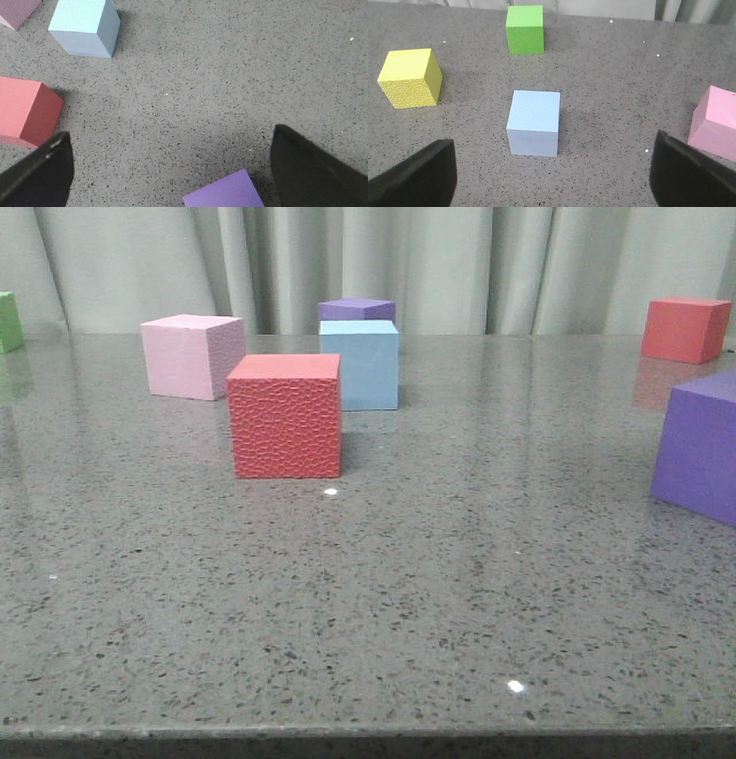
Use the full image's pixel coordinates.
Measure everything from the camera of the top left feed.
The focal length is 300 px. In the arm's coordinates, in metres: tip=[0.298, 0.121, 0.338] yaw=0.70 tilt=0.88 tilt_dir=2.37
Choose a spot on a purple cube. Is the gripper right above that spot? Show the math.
Purple cube: pixel (229, 203)
Spot straight below the gripper: (201, 200)
Offset right in the image ≈ 0.022 m
Offset up in the image ≈ -0.003 m
Image right, in the arm's axes = (cos(yaw), sin(yaw)) = (cos(0.70), sin(0.70)) = (0.765, 0.644)
Image up, in the arm's axes = (-sin(yaw), cos(yaw)) = (-0.644, 0.765)
Move = offset right × image right + offset up × image up = 0.022 × (0.765, 0.644) + (-0.003) × (-0.644, 0.765) = (0.019, 0.012) m
Target = tip + move = (0.298, 0.121) + (0.019, 0.012) = (0.317, 0.133) m
Distance to move = √(0.019² + 0.012²) = 0.022 m
Lined up (within 0.02 m)? 0.022 ≥ 0.02, so no
